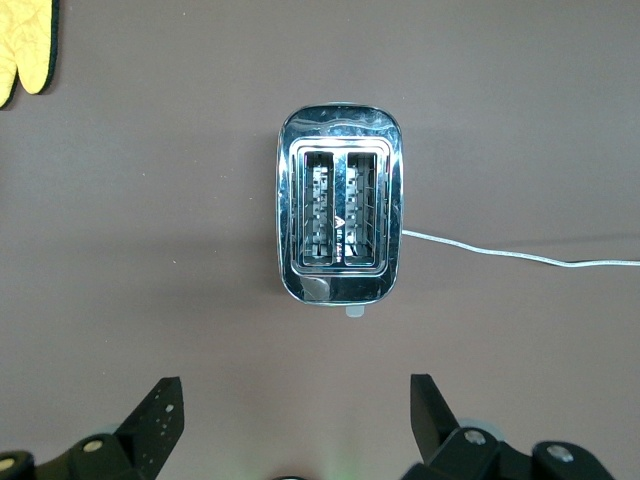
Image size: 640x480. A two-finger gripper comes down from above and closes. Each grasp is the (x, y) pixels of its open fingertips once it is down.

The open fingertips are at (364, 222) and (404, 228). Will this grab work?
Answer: Yes

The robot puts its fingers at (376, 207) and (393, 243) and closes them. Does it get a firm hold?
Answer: No

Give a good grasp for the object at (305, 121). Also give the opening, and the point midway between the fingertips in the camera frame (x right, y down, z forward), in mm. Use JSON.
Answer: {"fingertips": [[354, 200], [416, 211]], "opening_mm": 84, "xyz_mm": [82, -46, 505]}

